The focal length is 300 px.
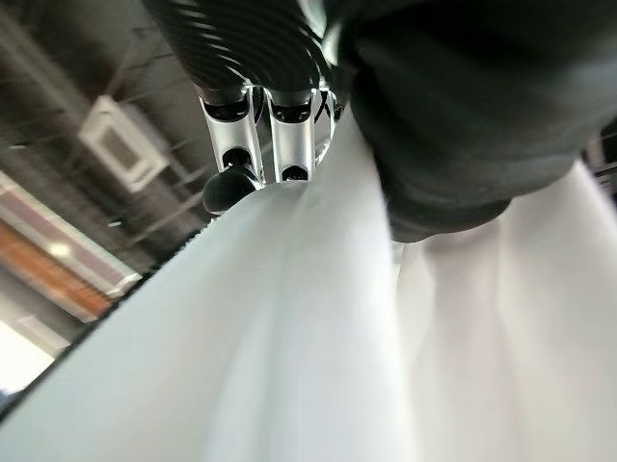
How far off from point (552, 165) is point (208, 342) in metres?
0.077

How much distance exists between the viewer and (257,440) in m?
0.051

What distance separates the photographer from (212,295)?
0.074 meters

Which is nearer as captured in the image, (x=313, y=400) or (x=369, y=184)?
(x=313, y=400)

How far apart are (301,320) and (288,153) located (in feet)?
0.361

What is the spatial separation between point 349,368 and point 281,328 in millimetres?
15

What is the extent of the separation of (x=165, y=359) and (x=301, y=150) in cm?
11.3

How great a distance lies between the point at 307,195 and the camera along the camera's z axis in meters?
0.081

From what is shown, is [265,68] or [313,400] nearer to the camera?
[313,400]

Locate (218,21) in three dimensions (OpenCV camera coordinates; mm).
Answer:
(-20, -48, 63)

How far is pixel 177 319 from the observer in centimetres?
7.2

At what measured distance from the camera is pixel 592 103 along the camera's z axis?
0.042 metres

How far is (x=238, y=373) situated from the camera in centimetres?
5.7

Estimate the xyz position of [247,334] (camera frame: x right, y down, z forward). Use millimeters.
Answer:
(-14, 18, 62)

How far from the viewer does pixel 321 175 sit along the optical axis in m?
0.079

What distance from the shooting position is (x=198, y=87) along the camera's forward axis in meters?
0.096

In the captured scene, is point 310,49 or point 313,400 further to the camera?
point 310,49

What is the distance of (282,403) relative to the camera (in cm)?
5.0

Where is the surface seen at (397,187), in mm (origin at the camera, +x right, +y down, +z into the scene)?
(19, -15, 70)

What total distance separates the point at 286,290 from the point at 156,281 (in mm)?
44
